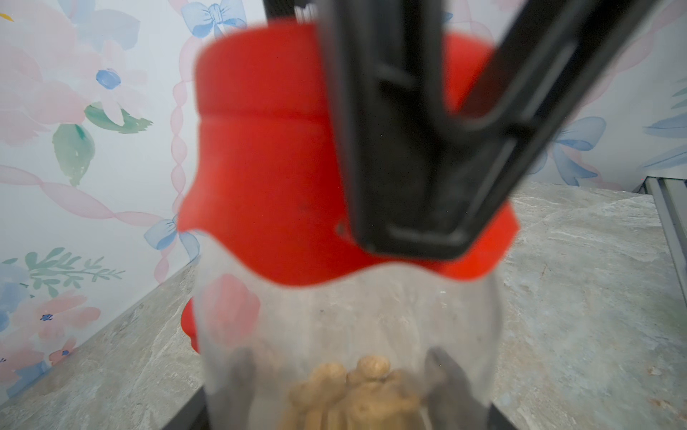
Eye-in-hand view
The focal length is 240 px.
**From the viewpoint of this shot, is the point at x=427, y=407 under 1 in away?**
Nope.

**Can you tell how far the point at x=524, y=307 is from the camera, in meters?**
Around 0.306 m.

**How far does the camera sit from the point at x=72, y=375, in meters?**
Around 0.369 m.

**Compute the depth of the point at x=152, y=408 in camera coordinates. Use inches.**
Around 12.0 in.

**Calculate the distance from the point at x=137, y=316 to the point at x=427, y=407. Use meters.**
Around 0.533 m.

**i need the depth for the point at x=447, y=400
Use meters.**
Around 0.075 m.

